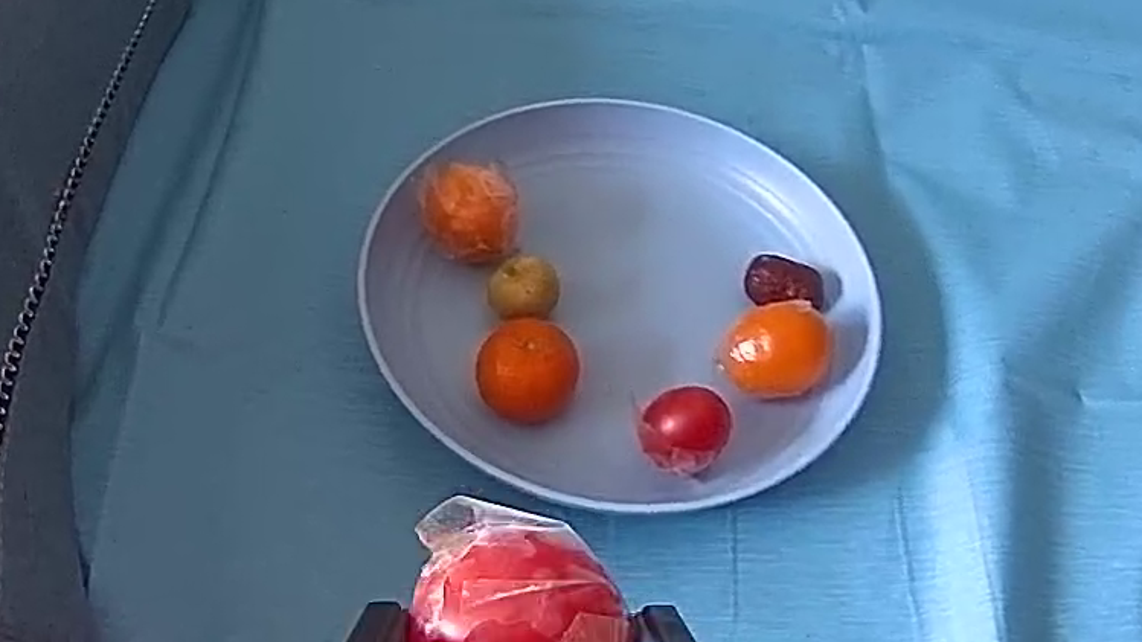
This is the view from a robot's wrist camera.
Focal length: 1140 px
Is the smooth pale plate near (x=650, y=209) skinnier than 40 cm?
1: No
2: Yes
2
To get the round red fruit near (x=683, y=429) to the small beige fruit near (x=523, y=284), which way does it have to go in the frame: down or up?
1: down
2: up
2
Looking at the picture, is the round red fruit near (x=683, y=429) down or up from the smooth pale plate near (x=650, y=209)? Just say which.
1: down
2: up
1
